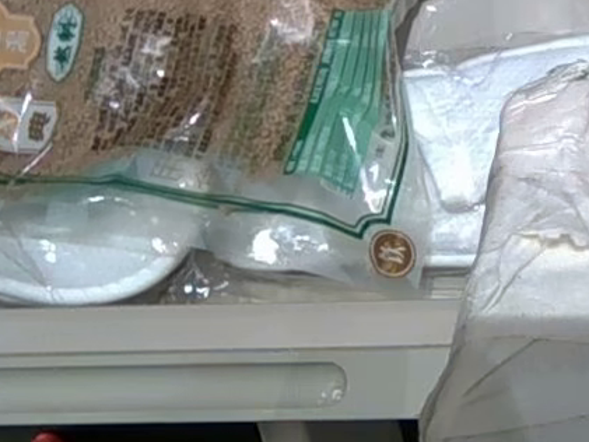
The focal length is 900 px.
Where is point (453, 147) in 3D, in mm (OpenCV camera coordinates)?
(76, -34, 425)

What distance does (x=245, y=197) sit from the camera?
16.77 inches

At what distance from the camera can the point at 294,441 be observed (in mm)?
601

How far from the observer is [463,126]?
0.43 metres

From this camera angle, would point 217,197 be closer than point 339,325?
No

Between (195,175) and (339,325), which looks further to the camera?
(195,175)

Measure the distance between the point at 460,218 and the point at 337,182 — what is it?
6.1 cm

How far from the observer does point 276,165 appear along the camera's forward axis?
16.82 inches

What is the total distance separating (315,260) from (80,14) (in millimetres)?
171

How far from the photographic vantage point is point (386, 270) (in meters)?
0.41

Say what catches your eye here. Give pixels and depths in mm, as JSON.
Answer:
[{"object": "packet", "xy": [147, 20], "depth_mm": 459}]

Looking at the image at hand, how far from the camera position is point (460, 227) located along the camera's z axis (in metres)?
0.42

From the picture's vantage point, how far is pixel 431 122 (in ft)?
1.41

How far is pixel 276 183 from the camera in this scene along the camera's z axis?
425 mm

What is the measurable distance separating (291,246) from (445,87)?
0.11 meters

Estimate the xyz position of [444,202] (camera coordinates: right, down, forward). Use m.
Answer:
(0.071, -0.008, 0.423)

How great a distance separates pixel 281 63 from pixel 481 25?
111mm
